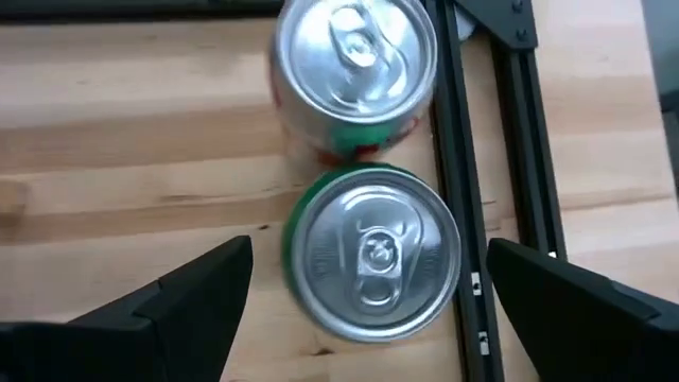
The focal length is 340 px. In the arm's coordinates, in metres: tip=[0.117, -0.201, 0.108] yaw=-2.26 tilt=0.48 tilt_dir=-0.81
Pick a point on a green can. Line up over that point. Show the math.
Green can: at (371, 255)
Where the gripper would land: (379, 249)
Offset right in the image ≈ -0.004 m
Offset up in the image ≈ -0.002 m
Image right, in the arm's axes = (cos(yaw), sin(yaw)) = (cos(-2.26), sin(-2.26)) = (-0.636, -0.772)
Image up, in the arm's axes = (-sin(yaw), cos(yaw)) = (0.772, -0.636)
Move = offset right * image right + offset up * image up = -0.004 * (-0.636, -0.772) + (-0.002) * (0.772, -0.636) = (0.001, 0.004) m
Goal = tip + move = (0.117, -0.201) + (0.001, 0.004) = (0.118, -0.197) m
Length of the move = sqrt(0.001^2 + 0.004^2) = 0.004 m
Already lined up (within 0.02 m)? 0.004 < 0.02, so yes
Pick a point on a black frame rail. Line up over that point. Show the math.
Black frame rail: at (477, 213)
Where the gripper would land: (379, 249)
Offset right in the image ≈ 0.083 m
Offset up in the image ≈ 0.018 m
Image right, in the arm's axes = (cos(yaw), sin(yaw)) = (cos(-2.26), sin(-2.26)) = (-0.636, -0.772)
Image up, in the arm's axes = (-sin(yaw), cos(yaw)) = (0.772, -0.636)
Move = offset right * image right + offset up * image up = 0.083 * (-0.636, -0.772) + 0.018 * (0.772, -0.636) = (-0.039, -0.076) m
Goal = tip + move = (0.117, -0.201) + (-0.039, -0.076) = (0.078, -0.277) m
Length of the move = sqrt((-0.039)^2 + (-0.076)^2) = 0.085 m
Already lined up (within 0.02 m)? 0.085 >= 0.02, so no
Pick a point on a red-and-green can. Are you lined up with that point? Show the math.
Red-and-green can: at (355, 64)
Where the gripper would land: (379, 249)
Offset right in the image ≈ -0.008 m
Offset up in the image ≈ 0.060 m
Image right, in the arm's axes = (cos(yaw), sin(yaw)) = (cos(-2.26), sin(-2.26)) = (-0.636, -0.772)
Image up, in the arm's axes = (-sin(yaw), cos(yaw)) = (0.772, -0.636)
Move = offset right * image right + offset up * image up = -0.008 * (-0.636, -0.772) + 0.060 * (0.772, -0.636) = (0.051, -0.032) m
Goal = tip + move = (0.117, -0.201) + (0.051, -0.032) = (0.168, -0.233) m
Length of the move = sqrt(0.051^2 + (-0.032)^2) = 0.060 m
Lined up (within 0.02 m)? 0.060 >= 0.02, so no
